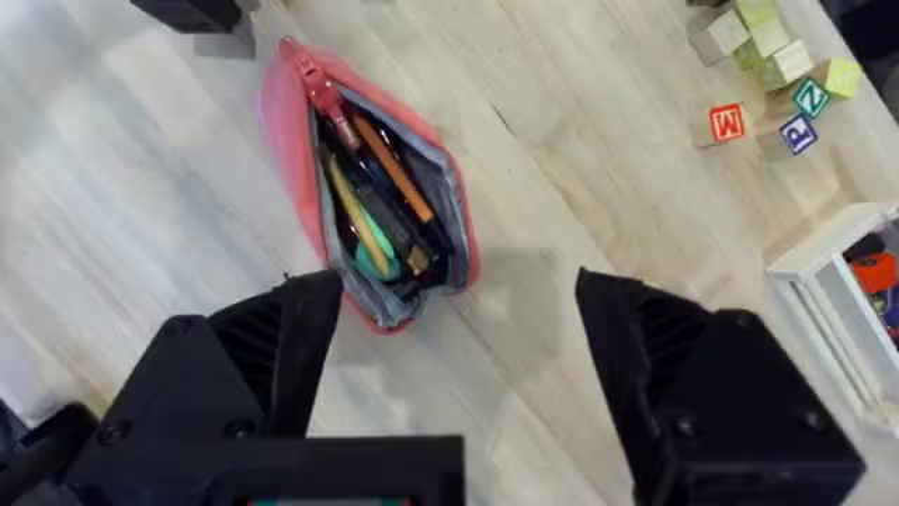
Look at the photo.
<question>Next: overall length of the bag. Use a full sentence.</question>
<answer>The span of the bag along its longest direction is 20.9 centimetres.</answer>
<question>Set the gripper width for the bag: how wide is it? Use a full sentence.</question>
<answer>For the bag, the width is 10.6 centimetres.</answer>
